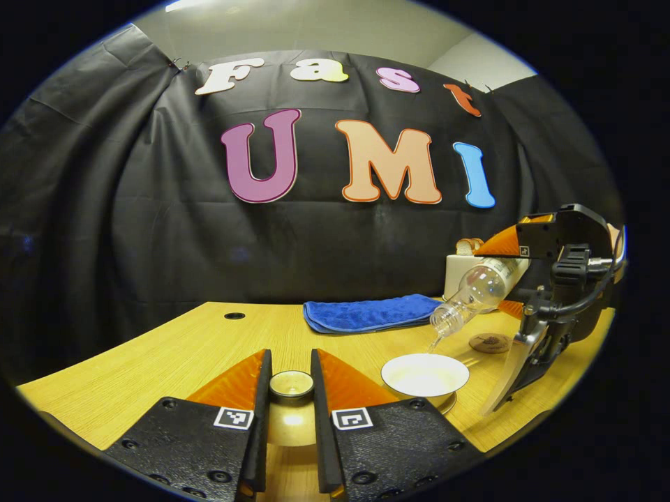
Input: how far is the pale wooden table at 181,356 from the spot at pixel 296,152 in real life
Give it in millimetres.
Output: Estimated: 631 mm.
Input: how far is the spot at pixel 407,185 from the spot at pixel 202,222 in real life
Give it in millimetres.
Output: Estimated: 654 mm.
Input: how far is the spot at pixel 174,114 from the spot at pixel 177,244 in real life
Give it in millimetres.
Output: Estimated: 562 mm.
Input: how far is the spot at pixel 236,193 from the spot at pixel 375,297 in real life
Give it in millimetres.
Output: Estimated: 561 mm.
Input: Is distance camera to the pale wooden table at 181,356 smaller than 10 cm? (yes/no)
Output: no
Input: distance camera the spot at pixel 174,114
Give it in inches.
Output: It's about 19.8 in away.
